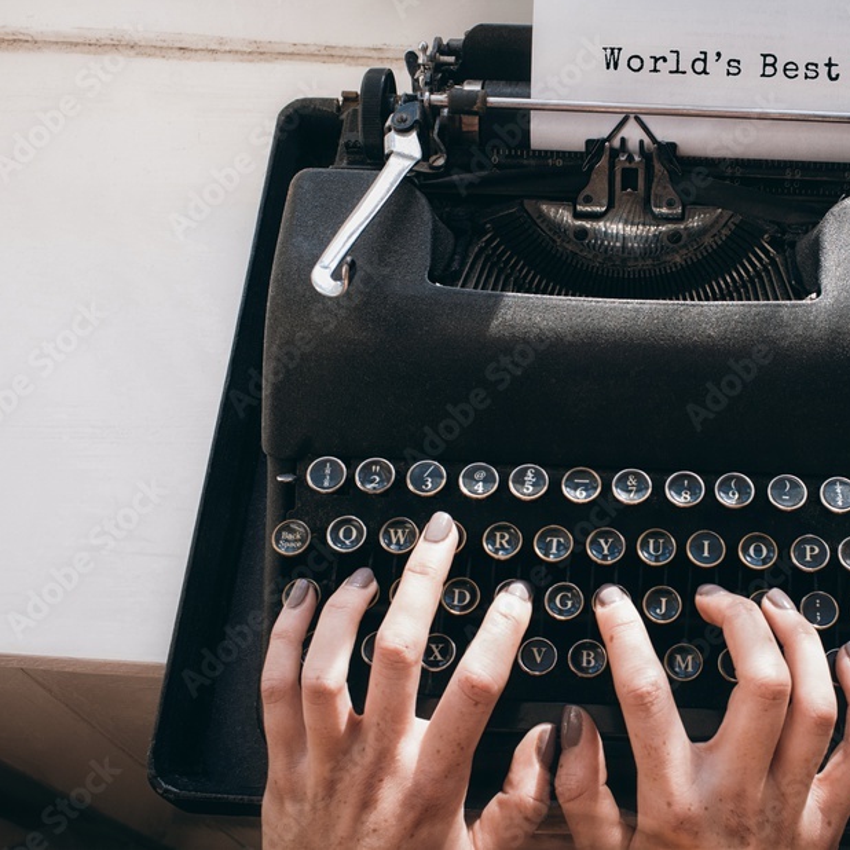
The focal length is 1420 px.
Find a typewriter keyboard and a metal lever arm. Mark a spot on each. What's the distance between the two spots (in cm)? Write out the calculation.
Typewriter keyboard: at (643, 554), depth ≈ 51.4 cm
Metal lever arm: at (366, 211), depth ≈ 52.2 cm
Gap across the image ≈ 16.2 cm
Depth gap = 52.2 - 51.4 = 0.8 cm
Distance = √(gap across the image² + depth gap²) = √(16.2² + 0.8²) = 16.2 cm
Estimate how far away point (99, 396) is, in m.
0.64
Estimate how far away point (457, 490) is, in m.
0.53
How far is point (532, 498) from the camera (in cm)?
51.4
